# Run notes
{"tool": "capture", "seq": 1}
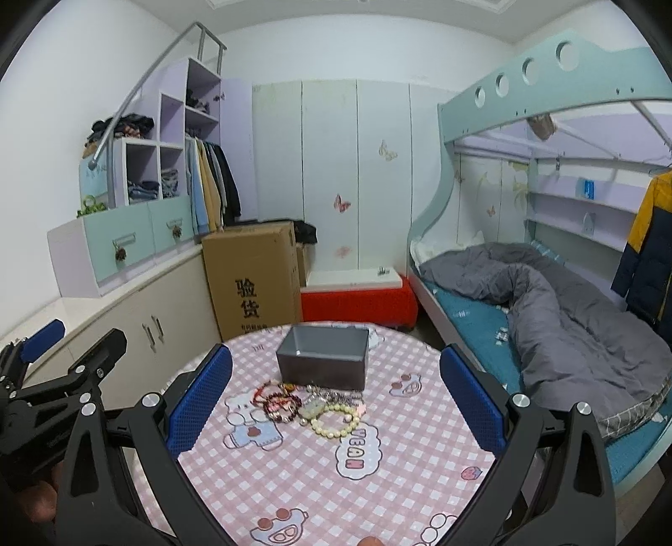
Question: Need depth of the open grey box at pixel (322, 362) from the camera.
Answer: 0.38 meters

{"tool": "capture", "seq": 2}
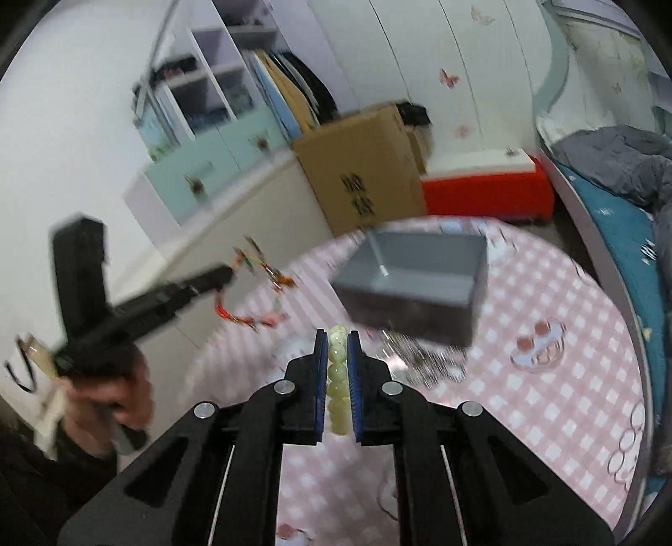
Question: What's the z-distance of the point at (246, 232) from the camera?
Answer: 0.92 meters

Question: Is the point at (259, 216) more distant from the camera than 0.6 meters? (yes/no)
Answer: yes

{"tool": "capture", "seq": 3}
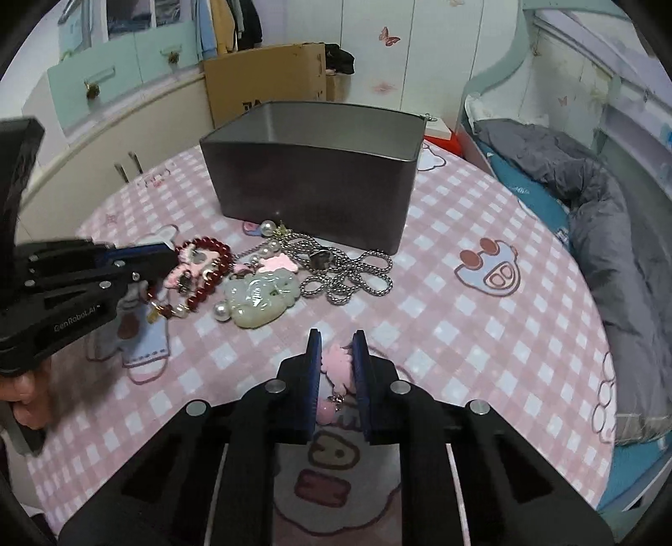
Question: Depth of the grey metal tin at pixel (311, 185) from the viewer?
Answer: 0.14 meters

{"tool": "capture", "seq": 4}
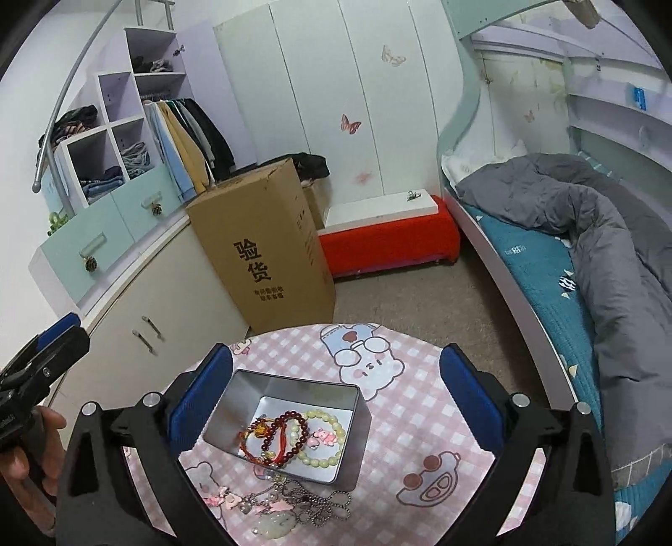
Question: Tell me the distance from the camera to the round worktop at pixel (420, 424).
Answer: 0.22 meters

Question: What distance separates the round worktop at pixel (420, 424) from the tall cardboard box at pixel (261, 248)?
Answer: 0.96 meters

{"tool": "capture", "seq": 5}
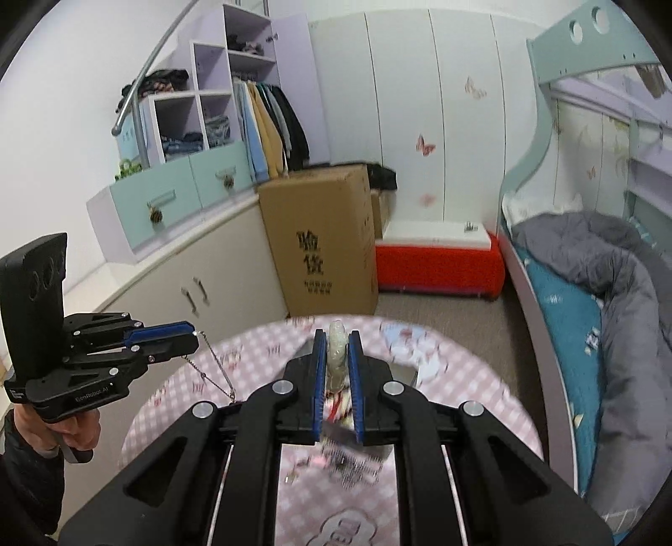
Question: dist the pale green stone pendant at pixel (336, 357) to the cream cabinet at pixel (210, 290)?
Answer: 0.95 meters

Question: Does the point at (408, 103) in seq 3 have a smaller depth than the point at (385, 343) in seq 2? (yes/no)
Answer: no

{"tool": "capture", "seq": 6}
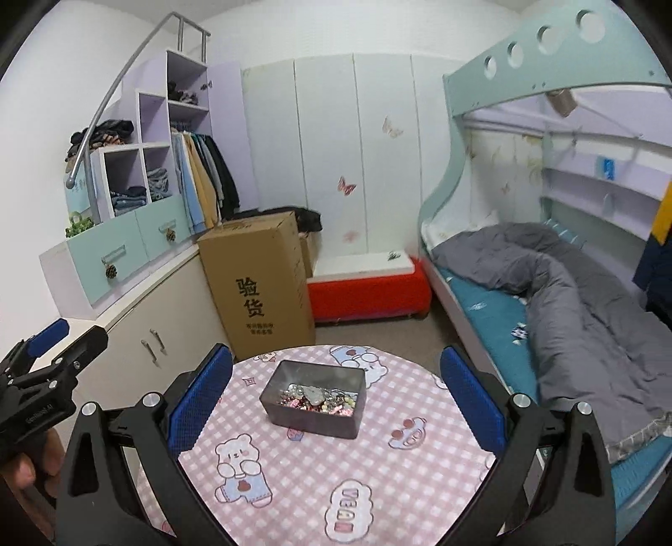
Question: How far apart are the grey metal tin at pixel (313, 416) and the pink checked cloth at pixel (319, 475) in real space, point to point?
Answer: 0.09 meters

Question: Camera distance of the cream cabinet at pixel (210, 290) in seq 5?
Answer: 0.93 meters

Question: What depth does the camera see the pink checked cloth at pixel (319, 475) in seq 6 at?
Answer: 0.28 meters

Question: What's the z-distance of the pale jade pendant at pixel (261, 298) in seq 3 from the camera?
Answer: 0.14 meters

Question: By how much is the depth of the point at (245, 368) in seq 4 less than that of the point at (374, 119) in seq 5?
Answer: 1.04 meters

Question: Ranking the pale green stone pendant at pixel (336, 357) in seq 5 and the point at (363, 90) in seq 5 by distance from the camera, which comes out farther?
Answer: the point at (363, 90) in seq 5

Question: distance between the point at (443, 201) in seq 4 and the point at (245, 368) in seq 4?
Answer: 1.52 meters

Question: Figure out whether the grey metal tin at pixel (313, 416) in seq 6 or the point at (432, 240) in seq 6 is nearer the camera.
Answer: the grey metal tin at pixel (313, 416) in seq 6

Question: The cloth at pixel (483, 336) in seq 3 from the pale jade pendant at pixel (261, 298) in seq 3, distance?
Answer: 0.13 meters

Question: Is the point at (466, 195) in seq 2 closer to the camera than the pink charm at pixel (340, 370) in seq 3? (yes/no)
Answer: no

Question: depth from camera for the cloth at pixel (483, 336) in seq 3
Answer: 0.13 meters

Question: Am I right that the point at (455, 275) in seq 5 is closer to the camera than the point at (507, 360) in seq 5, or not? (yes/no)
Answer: no

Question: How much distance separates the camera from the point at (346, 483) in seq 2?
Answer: 0.16 meters

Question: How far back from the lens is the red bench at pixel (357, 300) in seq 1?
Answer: 1.67 meters

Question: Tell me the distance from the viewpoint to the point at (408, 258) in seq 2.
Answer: 0.31 meters

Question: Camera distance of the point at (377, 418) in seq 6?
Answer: 0.36 meters

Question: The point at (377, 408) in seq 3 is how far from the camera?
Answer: 0.07 meters

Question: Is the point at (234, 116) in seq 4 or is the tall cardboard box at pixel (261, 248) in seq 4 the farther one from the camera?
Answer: the point at (234, 116) in seq 4

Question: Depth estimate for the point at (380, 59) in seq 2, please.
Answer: 1.15 meters

